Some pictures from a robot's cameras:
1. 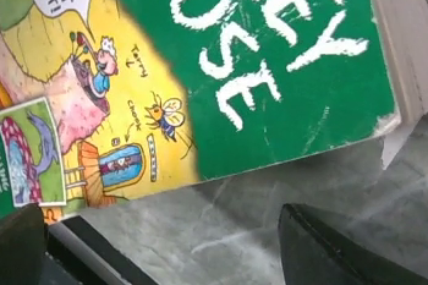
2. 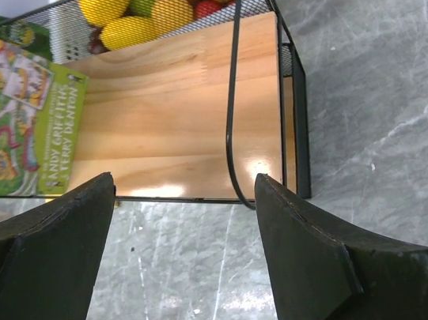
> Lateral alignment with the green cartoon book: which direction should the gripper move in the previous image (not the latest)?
Left.
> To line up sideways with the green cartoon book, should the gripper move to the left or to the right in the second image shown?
Left.
